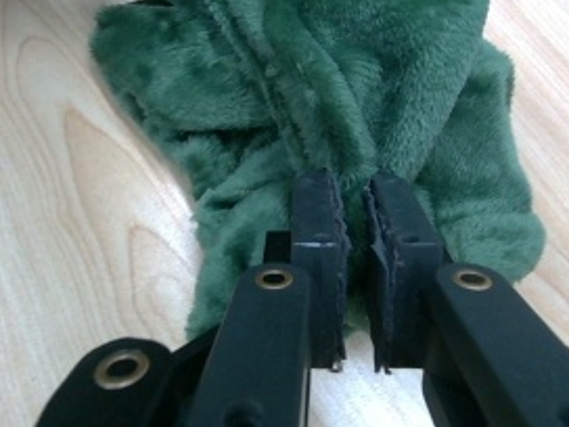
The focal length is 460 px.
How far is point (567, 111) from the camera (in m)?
0.201
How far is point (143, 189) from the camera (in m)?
0.163
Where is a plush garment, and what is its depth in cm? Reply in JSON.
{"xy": [302, 63], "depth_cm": 10.6}
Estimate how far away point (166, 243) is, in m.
0.155
